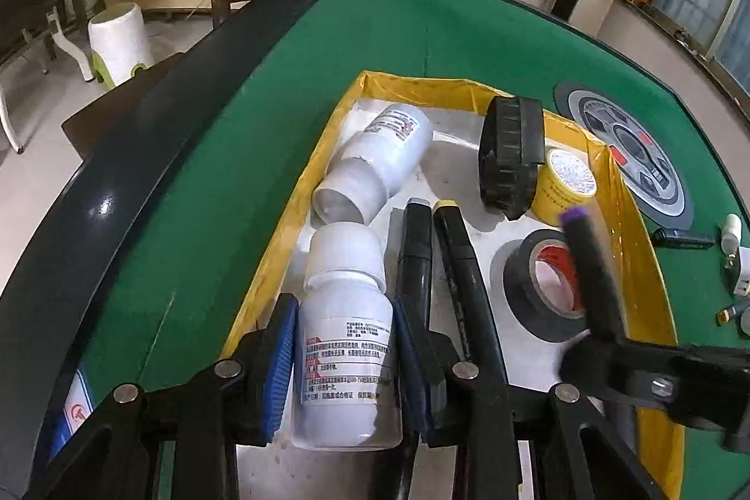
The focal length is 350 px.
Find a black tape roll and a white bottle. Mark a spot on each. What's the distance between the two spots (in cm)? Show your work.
Black tape roll: at (541, 318), depth ≈ 13.8 cm
White bottle: at (344, 366), depth ≈ 8.8 cm
Gap across the image ≈ 9.3 cm
Depth gap = 13.8 - 8.8 = 5.0 cm
Distance = √(gap across the image² + depth gap²) = √(9.3² + 5.0²) = 10.6 cm
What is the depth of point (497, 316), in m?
0.15
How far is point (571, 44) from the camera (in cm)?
45.5
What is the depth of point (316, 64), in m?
0.26
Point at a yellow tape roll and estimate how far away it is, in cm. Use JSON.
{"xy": [566, 184], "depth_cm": 16.9}
